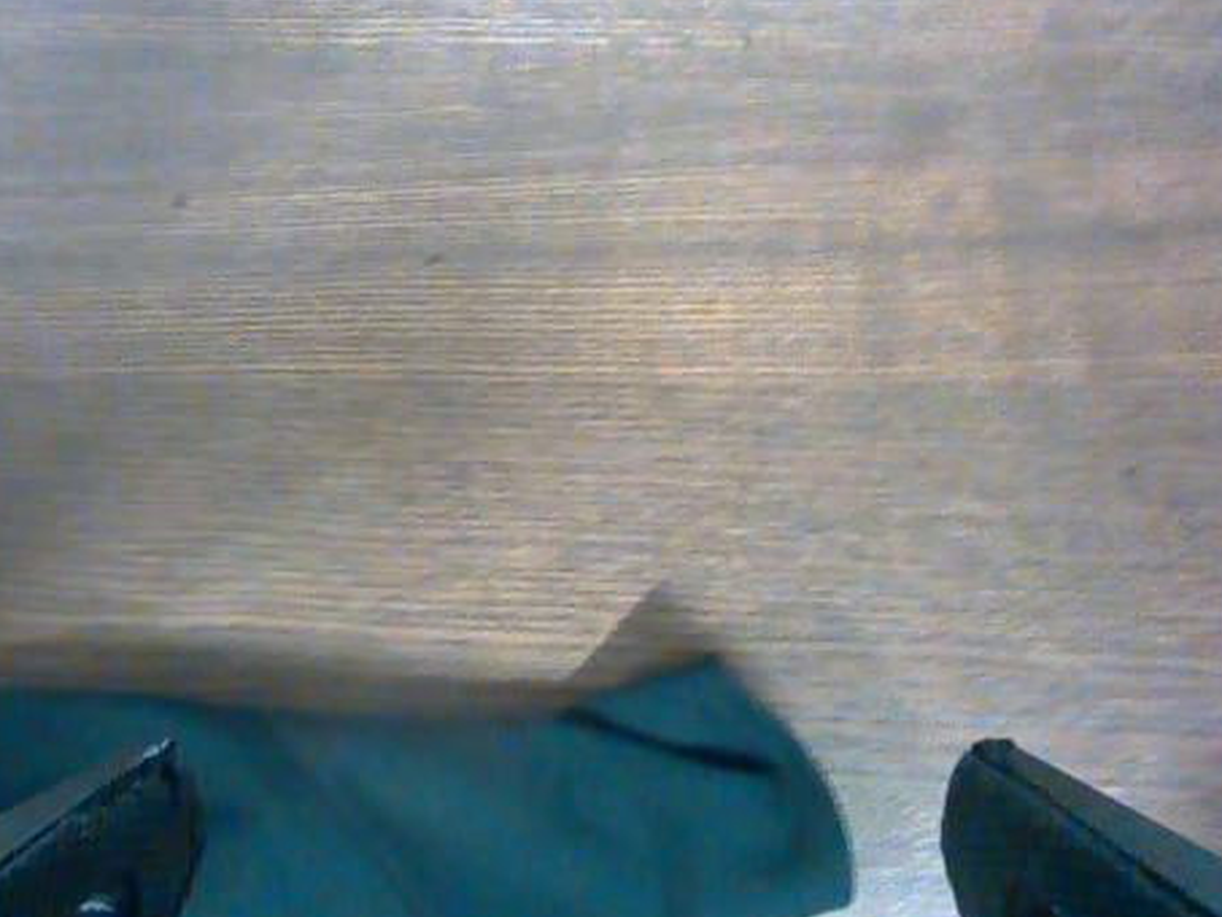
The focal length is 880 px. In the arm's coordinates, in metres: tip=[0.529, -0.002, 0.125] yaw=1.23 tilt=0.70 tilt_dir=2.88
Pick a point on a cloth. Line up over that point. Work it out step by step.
Cloth: pixel (613, 826)
Spot straight below the gripper: (599, 748)
Gap right in the picture ≈ 0.004 m
Gap up in the picture ≈ -0.018 m
Picture right, in the arm's axes = (cos(yaw), sin(yaw)) = (cos(1.23), sin(1.23)) = (0.334, 0.942)
Picture up, in the arm's axes = (-sin(yaw), cos(yaw)) = (-0.942, 0.334)
Move = gap right × picture right + gap up × picture up = 0.004 × (0.334, 0.942) + (-0.018) × (-0.942, 0.334) = (0.018, -0.002) m
New position = tip + move = (0.529, -0.002) + (0.018, -0.002) = (0.547, -0.004) m
Length of the move = √(0.018² + (-0.002)²) = 0.018 m
Lined up before the move (within 0.02 m)? 0.018 < 0.02, so yes
